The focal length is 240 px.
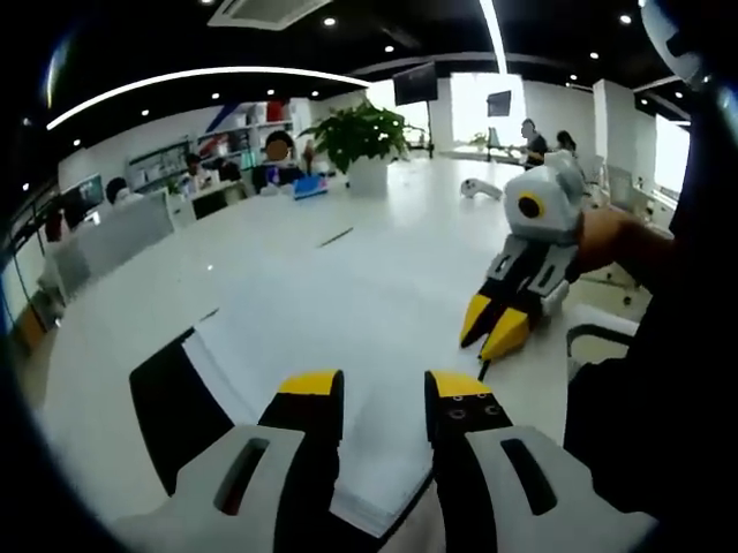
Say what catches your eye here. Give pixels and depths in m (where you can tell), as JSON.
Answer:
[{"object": "chair", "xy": [600, 332]}, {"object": "bound document", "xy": [329, 317], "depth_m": 0.256}, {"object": "white table", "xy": [392, 219], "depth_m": 0.524}, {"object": "potted plant", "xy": [360, 133], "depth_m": 0.655}]

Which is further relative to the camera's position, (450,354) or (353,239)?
(353,239)

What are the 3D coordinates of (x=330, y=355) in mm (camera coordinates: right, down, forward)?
(-46, 78, 210)

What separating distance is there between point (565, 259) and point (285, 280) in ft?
1.12

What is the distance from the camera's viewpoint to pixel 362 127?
2.109 ft

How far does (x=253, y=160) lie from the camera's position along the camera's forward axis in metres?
3.43

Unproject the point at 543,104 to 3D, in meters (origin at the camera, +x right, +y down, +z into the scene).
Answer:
(3.294, -3.341, 3.237)

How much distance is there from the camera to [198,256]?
46.0cm

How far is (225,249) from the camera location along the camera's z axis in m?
0.47

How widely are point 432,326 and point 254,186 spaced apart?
5.595 feet

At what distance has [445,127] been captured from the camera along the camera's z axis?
430.0 cm

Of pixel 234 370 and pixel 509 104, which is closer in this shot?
pixel 234 370

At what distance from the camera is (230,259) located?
42.0cm

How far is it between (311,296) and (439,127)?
17.102 ft

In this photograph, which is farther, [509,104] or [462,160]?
[509,104]

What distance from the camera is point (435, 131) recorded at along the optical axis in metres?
4.43

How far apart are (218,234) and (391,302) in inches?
23.00

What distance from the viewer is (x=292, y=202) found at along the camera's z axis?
792mm
